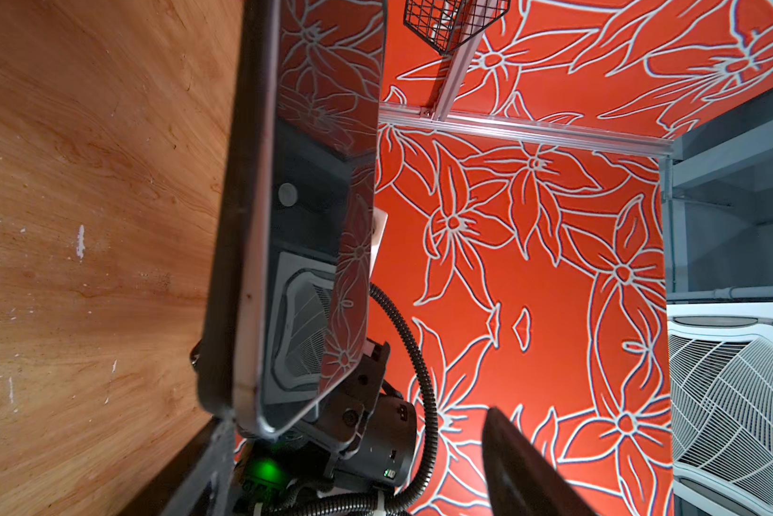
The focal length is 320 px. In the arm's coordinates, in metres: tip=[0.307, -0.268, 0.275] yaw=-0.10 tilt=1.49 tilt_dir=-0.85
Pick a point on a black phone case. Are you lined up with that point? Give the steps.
Black phone case: pixel (225, 266)
Going straight down, the gripper lands: left of the image
Error right in the image ~ 0.033 m
Error up in the image ~ 0.034 m
Image right, in the arm's axes = (cos(yaw), sin(yaw)) = (cos(-0.10), sin(-0.10)) = (0.995, -0.100)
Image up, in the arm's axes = (-sin(yaw), cos(yaw)) = (0.100, 0.995)
Move = error right * image right + error up * image up = 0.033 * (0.995, -0.100) + 0.034 * (0.100, 0.995) = (0.036, 0.031) m
Goal = tip + move = (0.307, -0.268) + (0.036, 0.031) = (0.343, -0.237) m
Distance to move = sqrt(0.036**2 + 0.031**2) = 0.048 m
Lined up (within 0.02 m)? 0.048 >= 0.02, so no
